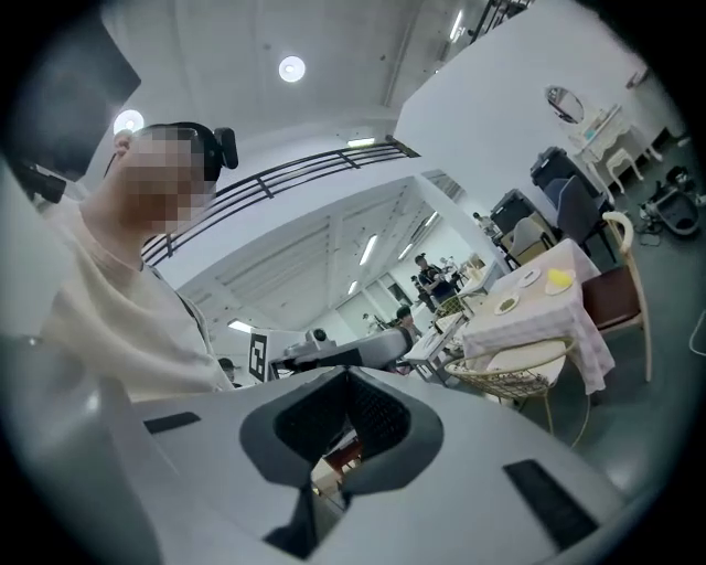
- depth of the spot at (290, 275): 302 cm
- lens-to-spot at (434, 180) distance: 339 cm
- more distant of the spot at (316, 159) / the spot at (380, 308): the spot at (380, 308)
